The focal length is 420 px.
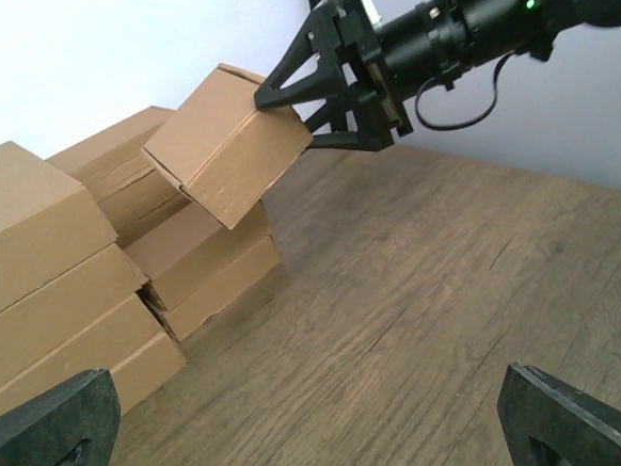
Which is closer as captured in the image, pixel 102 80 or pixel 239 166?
pixel 239 166

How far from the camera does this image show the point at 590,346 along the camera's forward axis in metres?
0.415

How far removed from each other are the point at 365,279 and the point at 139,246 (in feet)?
0.965

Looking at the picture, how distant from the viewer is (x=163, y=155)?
35.7 cm

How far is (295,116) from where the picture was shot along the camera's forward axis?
354 mm

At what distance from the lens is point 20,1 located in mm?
507

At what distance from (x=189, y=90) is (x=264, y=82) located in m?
0.430

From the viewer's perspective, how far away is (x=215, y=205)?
34.3 cm

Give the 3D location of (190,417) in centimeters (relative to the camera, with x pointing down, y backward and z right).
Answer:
(19.8, -44.1, -12.9)

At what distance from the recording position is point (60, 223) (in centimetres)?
35.3

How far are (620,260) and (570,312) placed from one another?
10.9 centimetres

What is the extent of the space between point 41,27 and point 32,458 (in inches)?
24.72

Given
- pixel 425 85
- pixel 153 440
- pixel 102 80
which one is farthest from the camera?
pixel 102 80

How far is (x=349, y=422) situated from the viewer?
1.321 feet

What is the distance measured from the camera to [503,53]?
11.60 inches

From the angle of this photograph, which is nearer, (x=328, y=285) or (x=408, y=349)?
(x=408, y=349)

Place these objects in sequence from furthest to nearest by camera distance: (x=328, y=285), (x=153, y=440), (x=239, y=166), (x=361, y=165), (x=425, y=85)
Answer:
1. (x=361, y=165)
2. (x=328, y=285)
3. (x=153, y=440)
4. (x=239, y=166)
5. (x=425, y=85)

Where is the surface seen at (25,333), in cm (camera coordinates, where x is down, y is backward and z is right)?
(8.8, -35.9, -25.1)

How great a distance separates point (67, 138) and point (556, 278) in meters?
0.668

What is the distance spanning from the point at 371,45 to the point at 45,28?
0.480 m

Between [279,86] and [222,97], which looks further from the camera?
[222,97]

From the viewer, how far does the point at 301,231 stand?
66.1 centimetres

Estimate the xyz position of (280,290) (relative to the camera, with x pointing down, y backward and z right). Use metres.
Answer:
(0.078, -0.566, -0.041)
